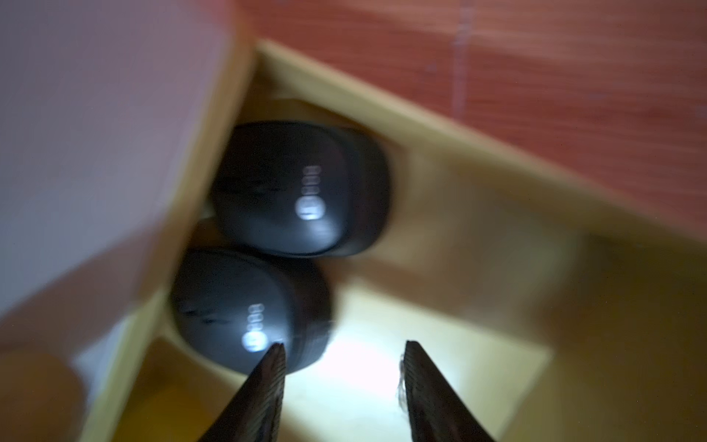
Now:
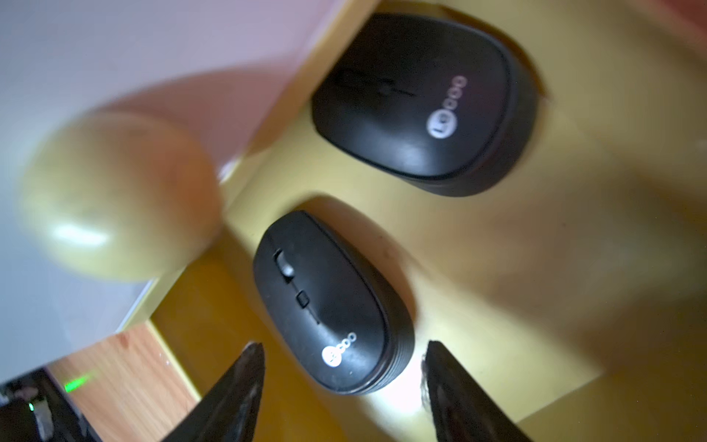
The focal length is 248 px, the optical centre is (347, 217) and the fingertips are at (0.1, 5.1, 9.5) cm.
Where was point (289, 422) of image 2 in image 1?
out of view
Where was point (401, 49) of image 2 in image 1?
[261, 153]
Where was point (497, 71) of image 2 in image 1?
[338, 155]
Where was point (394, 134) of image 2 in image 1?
[280, 224]
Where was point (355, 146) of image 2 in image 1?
[256, 241]
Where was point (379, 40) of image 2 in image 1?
[244, 149]
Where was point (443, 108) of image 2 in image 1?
[303, 195]
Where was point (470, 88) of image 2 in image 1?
[323, 173]
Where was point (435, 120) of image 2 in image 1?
[301, 207]
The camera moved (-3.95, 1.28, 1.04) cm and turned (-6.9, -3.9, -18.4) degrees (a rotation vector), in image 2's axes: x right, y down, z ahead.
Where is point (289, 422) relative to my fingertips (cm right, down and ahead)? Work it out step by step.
In image 1: out of view, so can't triangulate
Estimated depth ≈ 14.1 cm
Right of the camera ≈ -3.3 cm
Down from the camera ≈ 10.9 cm
From the fingertips = (right, down, depth) − fingertips = (-3.3, 10.9, 14.1) − (0.1, 5.1, 9.5) = (-3.4, 5.8, 4.6) cm
Between the fingers? no
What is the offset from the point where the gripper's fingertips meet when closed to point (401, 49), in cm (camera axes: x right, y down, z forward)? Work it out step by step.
In image 1: (261, 153)
Lens distortion: small
With the camera's turn undone = (261, 153) rotated by (6.9, 3.9, 18.4) degrees = (306, 100)
Disparity in x = 306 − 401 = -95 px
Pixels from centre = 306 − 347 = -41 px
Depth = (focal length × move right − pixels from centre × move ahead) ÷ disparity = (248 × (-3.95) − (-41) × 1.04) ÷ (-95) = (-979.6 − (-42.64)) ÷ (-95) = -936.96 ÷ (-95) = 9.9 cm
Right of the camera ≈ 2.2 cm
Down from the camera ≈ -6.3 cm
From the fingertips = (right, down, depth) − fingertips = (2.2, -6.3, 9.9) − (0.1, 5.1, 9.5) = (2.1, -11.4, 0.4) cm
Between the fingers? no
